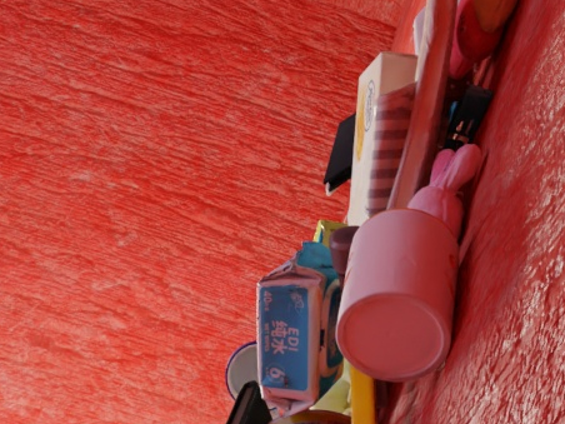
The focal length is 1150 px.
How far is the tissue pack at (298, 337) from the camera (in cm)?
100.2
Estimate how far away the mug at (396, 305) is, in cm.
82.4
